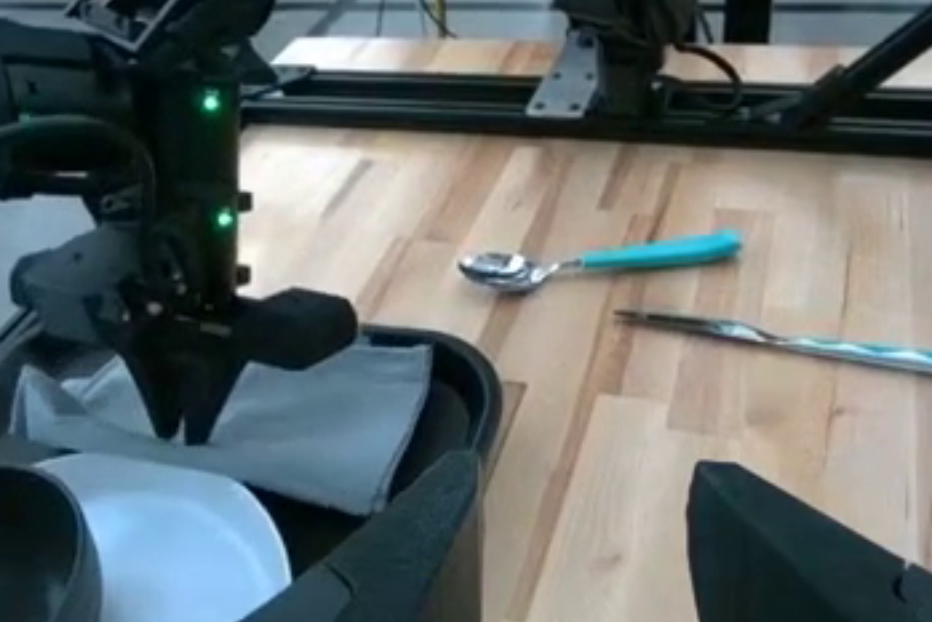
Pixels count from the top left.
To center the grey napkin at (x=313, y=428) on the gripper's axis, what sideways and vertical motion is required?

Left by 12.3 cm, down by 16.4 cm.

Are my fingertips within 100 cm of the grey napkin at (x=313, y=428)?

Yes.

